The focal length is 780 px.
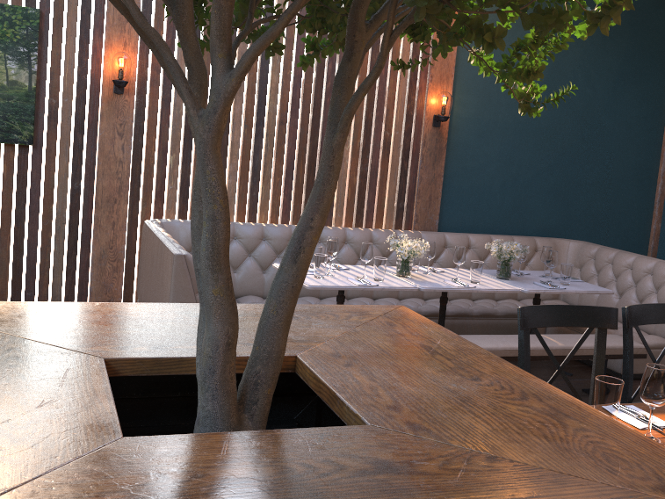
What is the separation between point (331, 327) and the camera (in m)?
2.53

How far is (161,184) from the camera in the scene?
242 inches

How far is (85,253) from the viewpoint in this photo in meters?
6.05

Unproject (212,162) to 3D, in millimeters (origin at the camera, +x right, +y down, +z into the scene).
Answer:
(-253, -184, 1630)

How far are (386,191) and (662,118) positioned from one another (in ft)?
10.3

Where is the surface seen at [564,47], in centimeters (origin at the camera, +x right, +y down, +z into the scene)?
(73, -64, 243)

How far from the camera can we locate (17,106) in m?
5.64

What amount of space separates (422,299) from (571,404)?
190 inches

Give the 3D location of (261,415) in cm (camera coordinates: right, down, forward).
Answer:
(-17, 39, 184)

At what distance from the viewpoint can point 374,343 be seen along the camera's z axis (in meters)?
2.37

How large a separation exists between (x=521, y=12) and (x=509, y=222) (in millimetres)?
5941

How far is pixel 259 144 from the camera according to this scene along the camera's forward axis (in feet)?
20.9

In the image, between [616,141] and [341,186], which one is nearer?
[341,186]

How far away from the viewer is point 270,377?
1.83 m

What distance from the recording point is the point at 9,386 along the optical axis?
5.67 ft

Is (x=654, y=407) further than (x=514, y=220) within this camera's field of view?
No

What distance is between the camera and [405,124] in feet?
22.3

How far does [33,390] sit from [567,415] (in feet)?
4.03

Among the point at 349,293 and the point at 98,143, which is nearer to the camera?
the point at 98,143

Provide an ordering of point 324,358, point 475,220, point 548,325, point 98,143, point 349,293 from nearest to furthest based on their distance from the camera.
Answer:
point 324,358 < point 548,325 < point 98,143 < point 349,293 < point 475,220

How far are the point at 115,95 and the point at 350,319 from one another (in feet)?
12.9

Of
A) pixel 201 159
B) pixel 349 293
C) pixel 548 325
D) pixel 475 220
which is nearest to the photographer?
pixel 201 159

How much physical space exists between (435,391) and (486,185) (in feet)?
18.0
